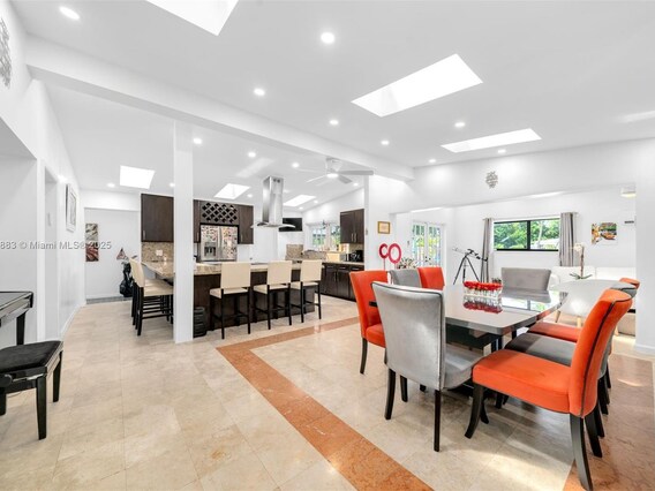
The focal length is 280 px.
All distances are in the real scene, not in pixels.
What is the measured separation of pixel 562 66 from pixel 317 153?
2.82 m

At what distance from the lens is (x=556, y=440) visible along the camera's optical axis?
1773 mm

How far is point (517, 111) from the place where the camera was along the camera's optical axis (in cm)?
312

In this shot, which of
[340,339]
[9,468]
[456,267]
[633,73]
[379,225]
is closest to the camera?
[9,468]

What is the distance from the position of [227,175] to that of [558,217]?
25.0 ft

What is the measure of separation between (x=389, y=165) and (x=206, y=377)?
14.5 feet

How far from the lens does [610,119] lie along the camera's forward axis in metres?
3.07

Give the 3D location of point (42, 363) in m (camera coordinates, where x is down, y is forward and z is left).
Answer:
(0.73, 1.79, 1.77)

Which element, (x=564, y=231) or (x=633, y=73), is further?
(x=564, y=231)

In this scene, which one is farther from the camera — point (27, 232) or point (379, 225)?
point (379, 225)

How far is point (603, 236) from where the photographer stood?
5.97m

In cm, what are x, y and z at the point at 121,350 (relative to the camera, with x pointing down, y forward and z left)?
(123, 334, 239)

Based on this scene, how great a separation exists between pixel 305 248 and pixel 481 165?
6.73 meters

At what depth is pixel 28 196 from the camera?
96.7 inches

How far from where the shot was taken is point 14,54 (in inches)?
78.4

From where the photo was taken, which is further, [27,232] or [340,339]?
[340,339]

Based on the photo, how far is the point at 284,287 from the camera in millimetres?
4559

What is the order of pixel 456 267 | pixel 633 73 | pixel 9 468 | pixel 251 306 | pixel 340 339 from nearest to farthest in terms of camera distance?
pixel 9 468, pixel 633 73, pixel 340 339, pixel 251 306, pixel 456 267

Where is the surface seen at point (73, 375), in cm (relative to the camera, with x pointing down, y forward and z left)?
(122, 271, 238)

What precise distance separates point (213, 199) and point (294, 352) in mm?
6228

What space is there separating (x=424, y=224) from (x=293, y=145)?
4833 mm

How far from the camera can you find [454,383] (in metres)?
1.73

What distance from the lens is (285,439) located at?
181 cm
